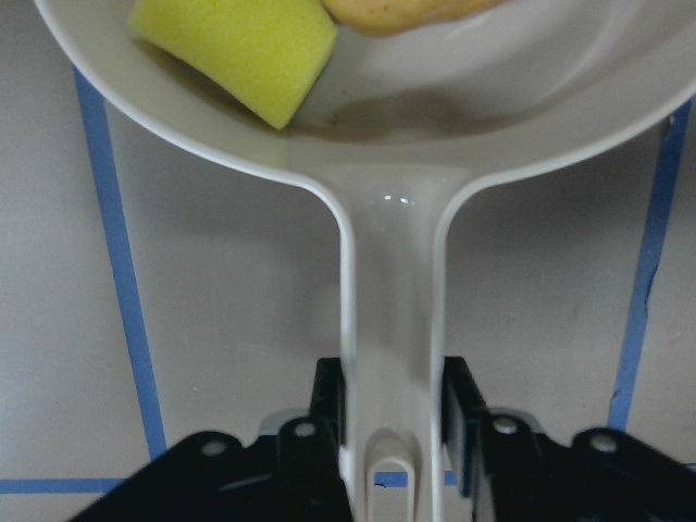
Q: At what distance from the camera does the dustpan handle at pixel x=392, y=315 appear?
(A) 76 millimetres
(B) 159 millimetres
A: B
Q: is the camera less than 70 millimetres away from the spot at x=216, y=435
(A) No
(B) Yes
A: A
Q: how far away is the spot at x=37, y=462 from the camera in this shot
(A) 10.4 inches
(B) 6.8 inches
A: A
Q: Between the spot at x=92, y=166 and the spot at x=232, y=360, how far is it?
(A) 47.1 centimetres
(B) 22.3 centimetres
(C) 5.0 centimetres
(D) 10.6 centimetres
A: D
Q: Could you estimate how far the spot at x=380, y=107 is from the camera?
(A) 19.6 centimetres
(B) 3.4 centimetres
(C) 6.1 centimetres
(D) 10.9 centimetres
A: A
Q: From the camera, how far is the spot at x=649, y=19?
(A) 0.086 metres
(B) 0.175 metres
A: B
